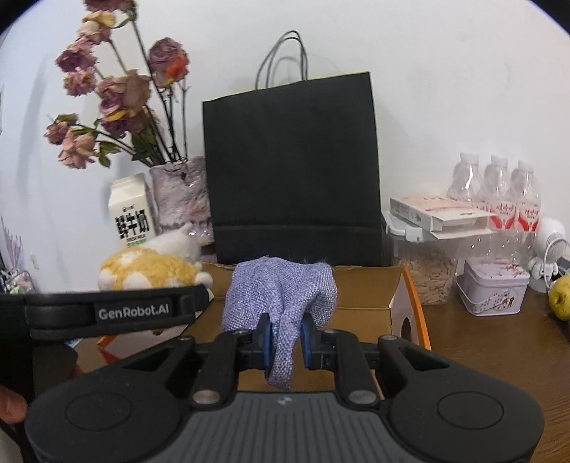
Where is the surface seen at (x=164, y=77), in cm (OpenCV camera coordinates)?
(-15.9, -23.4, 25.9)

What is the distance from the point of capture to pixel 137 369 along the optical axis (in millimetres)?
67

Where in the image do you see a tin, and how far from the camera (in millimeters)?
[491,289], 283 millimeters

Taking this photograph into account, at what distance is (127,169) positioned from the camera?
540 millimetres

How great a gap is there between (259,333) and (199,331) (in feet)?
0.950

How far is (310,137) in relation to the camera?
1.012ft

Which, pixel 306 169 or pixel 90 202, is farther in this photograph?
pixel 90 202

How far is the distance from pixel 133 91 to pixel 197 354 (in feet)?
1.167

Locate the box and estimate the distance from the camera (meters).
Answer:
[366, 289], 0.351 meters

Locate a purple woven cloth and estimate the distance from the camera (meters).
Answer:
[281, 298], 0.138 meters

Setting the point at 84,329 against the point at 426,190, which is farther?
the point at 426,190

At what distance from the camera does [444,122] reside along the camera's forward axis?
33.5 centimetres

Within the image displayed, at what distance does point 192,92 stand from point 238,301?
0.473 m

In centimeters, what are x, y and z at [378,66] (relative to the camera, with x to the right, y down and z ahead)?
(15.0, -30.9, 32.9)

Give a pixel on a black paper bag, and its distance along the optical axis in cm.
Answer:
[291, 171], 33.5 cm

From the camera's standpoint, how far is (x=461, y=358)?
0.245 meters

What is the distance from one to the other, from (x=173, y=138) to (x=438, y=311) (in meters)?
0.465

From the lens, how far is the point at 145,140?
348 millimetres

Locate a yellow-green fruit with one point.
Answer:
[561,297]

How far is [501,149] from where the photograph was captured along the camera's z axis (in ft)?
1.029

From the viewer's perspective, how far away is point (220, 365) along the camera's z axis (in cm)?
7.0

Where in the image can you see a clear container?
[428, 270]

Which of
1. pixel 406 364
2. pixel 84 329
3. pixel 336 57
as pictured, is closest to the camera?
pixel 406 364
